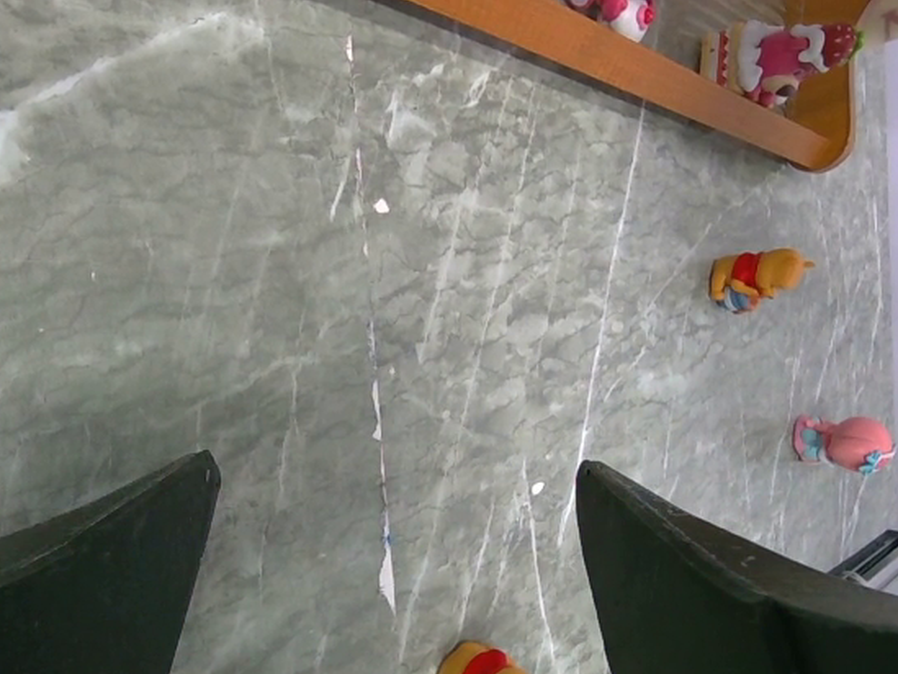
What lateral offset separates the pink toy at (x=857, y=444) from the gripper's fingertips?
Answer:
30.1 centimeters right
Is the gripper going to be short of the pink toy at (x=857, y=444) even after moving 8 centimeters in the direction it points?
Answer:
Yes
